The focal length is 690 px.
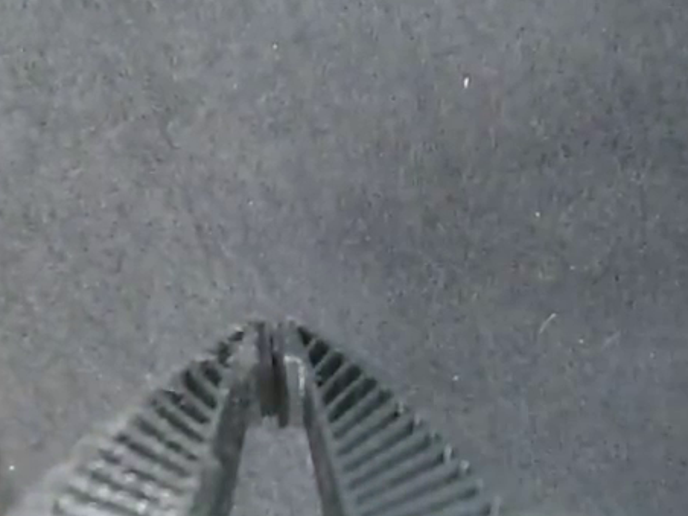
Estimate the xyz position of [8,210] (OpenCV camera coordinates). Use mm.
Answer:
(-74, -10, 151)

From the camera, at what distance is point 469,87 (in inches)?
5.61

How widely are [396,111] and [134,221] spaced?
0.200 ft

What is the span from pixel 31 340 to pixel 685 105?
0.15 meters

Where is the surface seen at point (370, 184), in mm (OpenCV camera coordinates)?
(6, -15, 145)

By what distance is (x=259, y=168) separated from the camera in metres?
0.15

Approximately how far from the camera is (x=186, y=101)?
146 millimetres

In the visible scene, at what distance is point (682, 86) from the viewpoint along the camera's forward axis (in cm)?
14.0

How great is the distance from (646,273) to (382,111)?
0.207 ft

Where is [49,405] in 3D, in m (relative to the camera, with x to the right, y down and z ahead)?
(-0.066, 0.033, 0.154)

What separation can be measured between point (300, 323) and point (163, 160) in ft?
0.15

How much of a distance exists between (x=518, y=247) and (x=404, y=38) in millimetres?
49

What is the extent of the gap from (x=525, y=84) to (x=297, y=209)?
0.175 feet

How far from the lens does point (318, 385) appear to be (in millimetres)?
109

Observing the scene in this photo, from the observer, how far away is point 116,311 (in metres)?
0.15

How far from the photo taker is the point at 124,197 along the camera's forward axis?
0.15m

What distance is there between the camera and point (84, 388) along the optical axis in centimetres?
15.3

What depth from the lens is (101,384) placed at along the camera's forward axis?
6.02 inches
